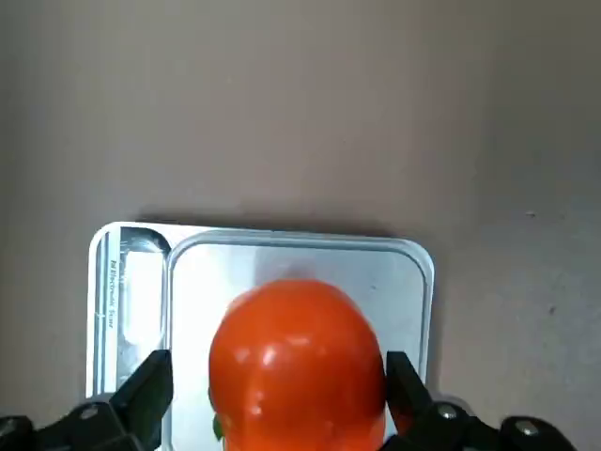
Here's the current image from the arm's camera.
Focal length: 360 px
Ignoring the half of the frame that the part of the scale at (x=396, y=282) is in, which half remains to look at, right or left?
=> Left.
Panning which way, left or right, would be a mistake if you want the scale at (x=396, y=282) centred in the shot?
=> Left.
